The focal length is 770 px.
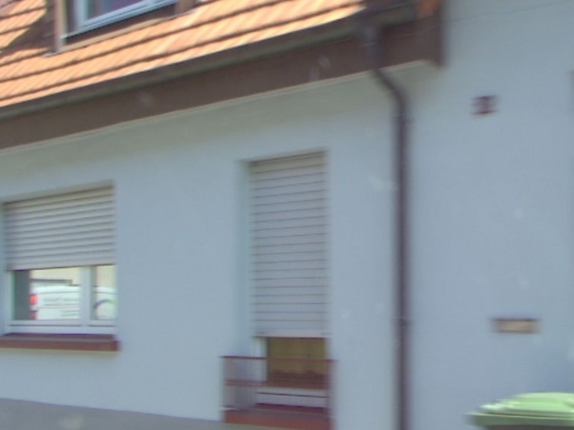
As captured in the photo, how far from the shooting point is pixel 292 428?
532 centimetres

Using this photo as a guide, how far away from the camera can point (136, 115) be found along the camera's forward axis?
6.50m

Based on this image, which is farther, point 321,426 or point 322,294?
point 322,294

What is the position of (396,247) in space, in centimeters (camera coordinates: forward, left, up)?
(499, -71, -20)

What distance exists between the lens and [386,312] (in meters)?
4.98

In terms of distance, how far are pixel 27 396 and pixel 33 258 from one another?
4.33ft

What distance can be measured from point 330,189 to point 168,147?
1775 mm

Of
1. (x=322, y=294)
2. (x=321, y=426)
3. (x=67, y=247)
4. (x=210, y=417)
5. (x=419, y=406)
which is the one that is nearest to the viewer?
(x=419, y=406)

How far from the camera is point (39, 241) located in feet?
26.9

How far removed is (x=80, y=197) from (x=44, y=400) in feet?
6.01

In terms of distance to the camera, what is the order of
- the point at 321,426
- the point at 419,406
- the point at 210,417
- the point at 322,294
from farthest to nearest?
the point at 210,417
the point at 322,294
the point at 321,426
the point at 419,406

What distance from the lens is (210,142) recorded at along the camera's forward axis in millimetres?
6294

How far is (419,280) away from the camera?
15.9ft

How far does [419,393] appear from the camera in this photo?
475 centimetres

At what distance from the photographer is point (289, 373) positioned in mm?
5794

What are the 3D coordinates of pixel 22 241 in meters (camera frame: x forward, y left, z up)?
(8.44, 2.55, -0.29)

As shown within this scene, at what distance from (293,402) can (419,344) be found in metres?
1.25

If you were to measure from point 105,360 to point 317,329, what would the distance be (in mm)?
2293

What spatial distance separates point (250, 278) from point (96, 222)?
212cm

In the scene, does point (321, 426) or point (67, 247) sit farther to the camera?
point (67, 247)

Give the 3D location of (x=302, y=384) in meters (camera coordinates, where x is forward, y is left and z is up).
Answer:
(6.47, -0.13, -1.36)

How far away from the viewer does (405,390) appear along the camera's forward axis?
471 cm

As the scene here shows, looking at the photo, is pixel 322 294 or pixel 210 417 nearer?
pixel 322 294
